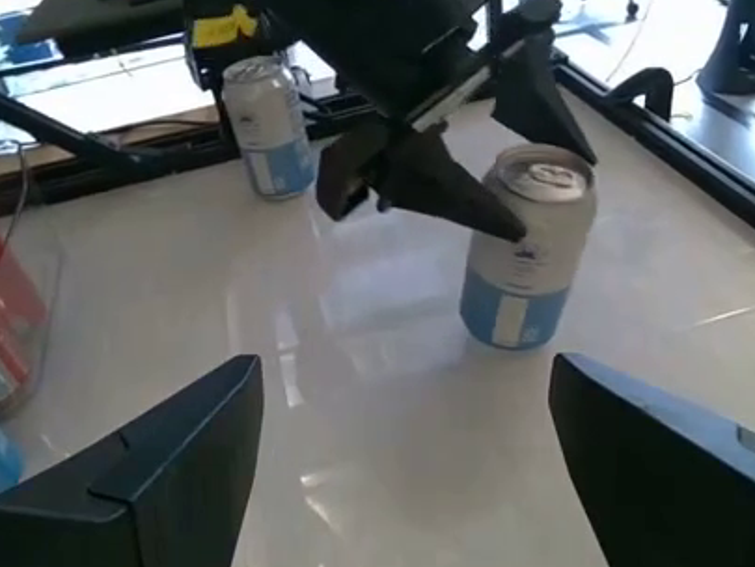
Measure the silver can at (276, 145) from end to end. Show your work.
Physical span ≈ 13.1 cm
Edge pixels: (249, 58), (292, 197)
Span in pixels = √((292 − 249)² + (197 − 58)²) = 145 px
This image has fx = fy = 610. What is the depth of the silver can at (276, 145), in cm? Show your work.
Depth = focal length × physical span / span in pixels = 610 × 13.1 / 145 = 55.1 cm
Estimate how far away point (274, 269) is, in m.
0.512
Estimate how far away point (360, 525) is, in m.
0.324
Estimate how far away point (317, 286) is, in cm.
48.5
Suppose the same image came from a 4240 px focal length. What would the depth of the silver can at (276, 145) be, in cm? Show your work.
Depth = focal length × physical span / span in pixels = 4240 × 13.1 / 145 = 383.1 cm
